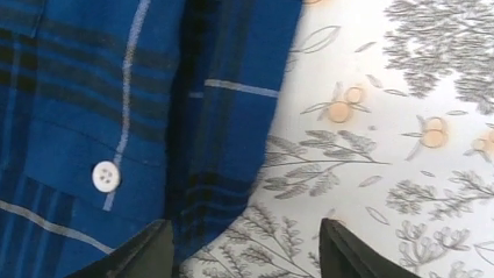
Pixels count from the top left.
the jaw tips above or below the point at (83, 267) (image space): Above.
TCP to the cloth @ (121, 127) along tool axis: 0.047 m.
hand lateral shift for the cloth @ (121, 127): Left by 0.049 m.
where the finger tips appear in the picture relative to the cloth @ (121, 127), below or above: Below.
